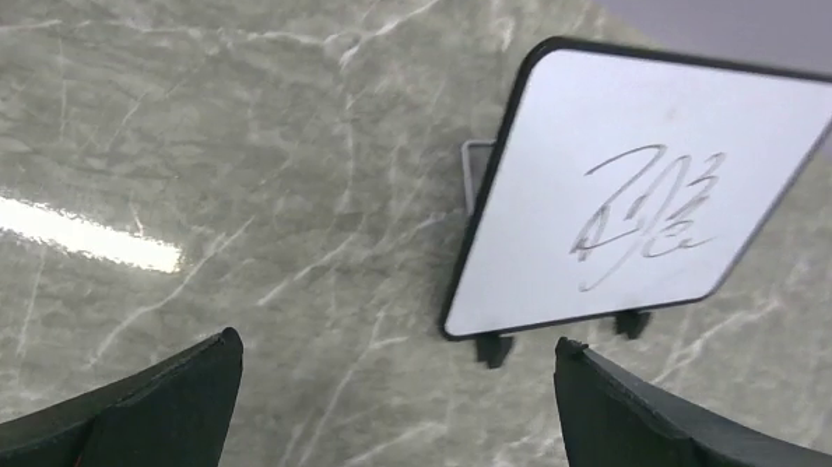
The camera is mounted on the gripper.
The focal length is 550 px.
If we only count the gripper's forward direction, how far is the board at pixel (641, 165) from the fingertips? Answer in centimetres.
20.6 cm in the pointing direction.
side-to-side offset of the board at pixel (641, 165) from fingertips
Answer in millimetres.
149 mm to the right, roughly.
